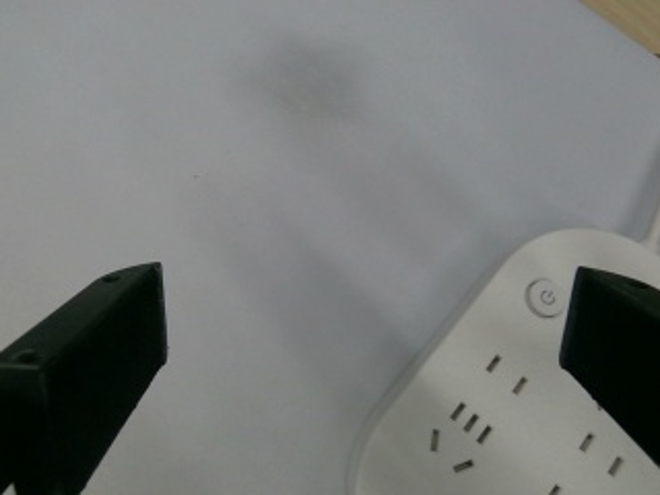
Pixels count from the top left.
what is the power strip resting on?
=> the power strip is lying on a plain pale surface.
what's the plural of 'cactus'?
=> the plural of 'cactus' is 'cacti', though 'cactuses' is fine too.
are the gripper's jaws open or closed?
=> the gripper's jaws are open, with a wide gap between them.
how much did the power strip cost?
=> i can't tell the price of the power strip from a photo.
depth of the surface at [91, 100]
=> Approx. 0.240 m.
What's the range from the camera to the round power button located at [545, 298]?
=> Approx. 0.187 m.
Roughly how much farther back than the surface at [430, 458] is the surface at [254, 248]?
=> Approx. 0.053 m.
